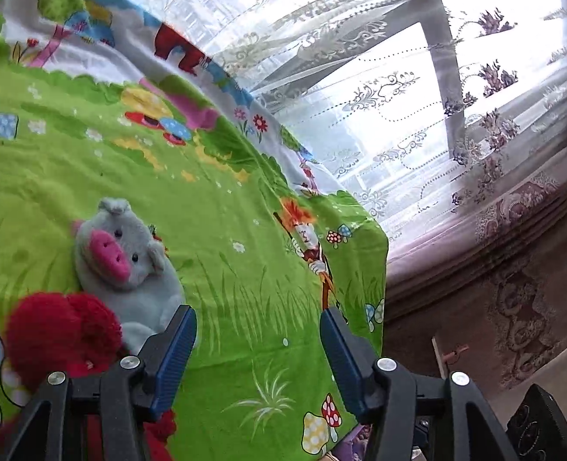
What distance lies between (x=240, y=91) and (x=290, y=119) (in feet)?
0.527

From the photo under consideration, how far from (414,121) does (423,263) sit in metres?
0.692

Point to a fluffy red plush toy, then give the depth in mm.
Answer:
(62, 331), 81 mm

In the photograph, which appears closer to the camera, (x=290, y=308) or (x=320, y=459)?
(x=320, y=459)

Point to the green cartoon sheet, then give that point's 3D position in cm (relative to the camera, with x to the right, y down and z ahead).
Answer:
[244, 270], at (-4.4, 4.6, 30.1)

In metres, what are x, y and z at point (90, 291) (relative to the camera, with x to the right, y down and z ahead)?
(-0.122, 0.038, 0.134)

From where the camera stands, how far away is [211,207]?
1.013 ft

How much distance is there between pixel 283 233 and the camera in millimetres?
439

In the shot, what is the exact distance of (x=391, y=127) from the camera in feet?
2.238

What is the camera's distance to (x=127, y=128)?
9.73 inches

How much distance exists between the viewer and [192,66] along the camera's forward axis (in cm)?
39.3

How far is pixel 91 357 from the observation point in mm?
92

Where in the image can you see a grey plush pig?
[127, 253]

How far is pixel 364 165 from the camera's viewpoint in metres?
0.798

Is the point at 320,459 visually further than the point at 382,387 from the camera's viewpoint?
Yes

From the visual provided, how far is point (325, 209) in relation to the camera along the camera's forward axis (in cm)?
57.8

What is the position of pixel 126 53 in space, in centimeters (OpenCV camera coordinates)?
(-23.2, -28.0, 29.4)

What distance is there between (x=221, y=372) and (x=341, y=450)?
24.9 centimetres

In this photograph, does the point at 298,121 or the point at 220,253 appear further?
the point at 298,121

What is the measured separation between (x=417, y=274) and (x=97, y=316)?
4.177 ft

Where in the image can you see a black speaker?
[544,440]
